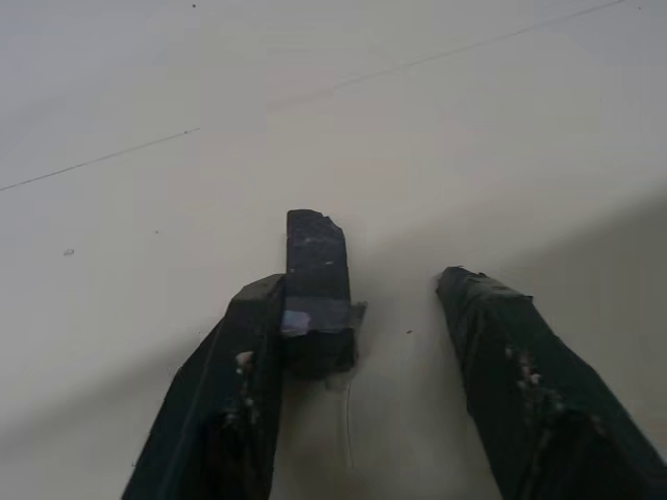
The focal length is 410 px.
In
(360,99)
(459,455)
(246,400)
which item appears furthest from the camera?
(360,99)

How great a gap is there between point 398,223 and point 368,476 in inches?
2.57

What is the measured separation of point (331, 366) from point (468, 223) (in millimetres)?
59

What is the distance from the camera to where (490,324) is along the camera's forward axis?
0.244 feet

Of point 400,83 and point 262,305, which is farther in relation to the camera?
point 400,83

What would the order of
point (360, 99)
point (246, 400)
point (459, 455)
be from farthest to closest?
point (360, 99)
point (459, 455)
point (246, 400)

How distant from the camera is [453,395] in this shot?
9.1 centimetres

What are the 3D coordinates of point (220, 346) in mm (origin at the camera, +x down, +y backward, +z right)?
(16, -71, -19)

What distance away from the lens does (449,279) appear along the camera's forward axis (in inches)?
4.04

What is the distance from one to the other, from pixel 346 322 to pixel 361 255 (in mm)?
28

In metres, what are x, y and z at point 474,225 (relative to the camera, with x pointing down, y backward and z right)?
(-0.008, -0.118, 0.041)

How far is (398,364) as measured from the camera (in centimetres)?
9.5

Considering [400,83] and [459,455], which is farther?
[400,83]

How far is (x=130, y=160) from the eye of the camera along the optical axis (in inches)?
5.77

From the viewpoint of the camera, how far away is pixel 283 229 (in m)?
0.117

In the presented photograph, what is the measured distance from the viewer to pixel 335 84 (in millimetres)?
163

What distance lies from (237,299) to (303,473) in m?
0.038

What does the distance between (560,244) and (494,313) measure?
0.053 meters

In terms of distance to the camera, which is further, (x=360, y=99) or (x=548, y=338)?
(x=360, y=99)

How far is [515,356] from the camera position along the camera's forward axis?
2.59 inches

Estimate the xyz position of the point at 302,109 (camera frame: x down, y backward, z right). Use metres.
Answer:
(-0.054, -0.155, -0.012)

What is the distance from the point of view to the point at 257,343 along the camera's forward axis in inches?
2.79

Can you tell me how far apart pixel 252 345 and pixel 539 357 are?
0.047 meters
